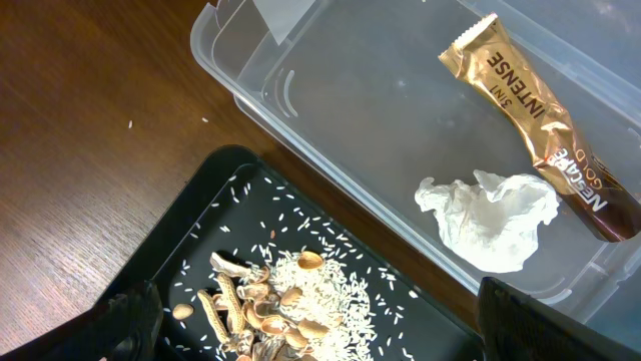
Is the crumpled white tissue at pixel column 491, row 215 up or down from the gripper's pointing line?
down
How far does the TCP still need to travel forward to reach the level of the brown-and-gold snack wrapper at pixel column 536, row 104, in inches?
around 6.1 inches
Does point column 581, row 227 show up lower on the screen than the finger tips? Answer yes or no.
no
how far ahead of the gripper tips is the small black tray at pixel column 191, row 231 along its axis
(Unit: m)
around 0.161 metres
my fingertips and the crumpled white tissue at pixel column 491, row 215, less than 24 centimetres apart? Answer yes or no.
yes
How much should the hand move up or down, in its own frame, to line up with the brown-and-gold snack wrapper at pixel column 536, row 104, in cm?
up by 2.1 centimetres
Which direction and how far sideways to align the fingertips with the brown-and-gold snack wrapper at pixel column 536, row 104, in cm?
right by 15.1 centimetres
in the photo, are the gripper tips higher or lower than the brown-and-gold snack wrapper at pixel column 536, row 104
lower
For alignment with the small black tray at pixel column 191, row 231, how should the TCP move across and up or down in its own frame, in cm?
left by 11.1 centimetres, down by 8.8 centimetres
